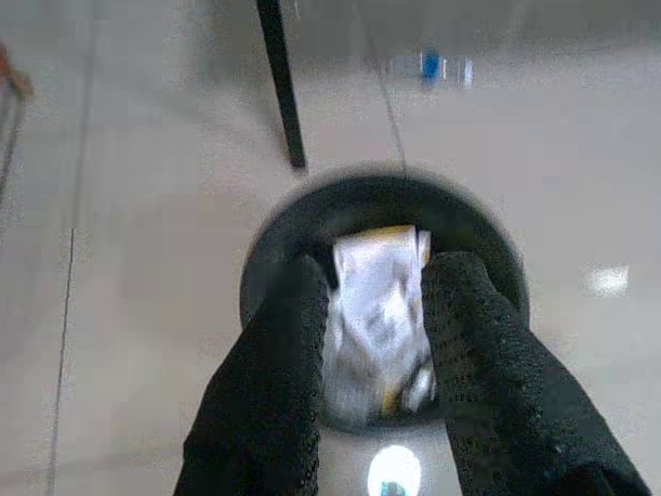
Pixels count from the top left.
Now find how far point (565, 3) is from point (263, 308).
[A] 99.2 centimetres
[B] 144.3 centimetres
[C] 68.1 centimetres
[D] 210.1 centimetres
A
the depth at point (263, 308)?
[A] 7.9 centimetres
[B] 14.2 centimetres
A
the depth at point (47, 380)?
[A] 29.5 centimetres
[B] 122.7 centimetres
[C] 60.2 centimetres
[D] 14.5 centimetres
C
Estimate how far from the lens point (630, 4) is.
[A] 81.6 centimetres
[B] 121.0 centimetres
A
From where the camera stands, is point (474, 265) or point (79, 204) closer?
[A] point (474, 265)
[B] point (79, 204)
A
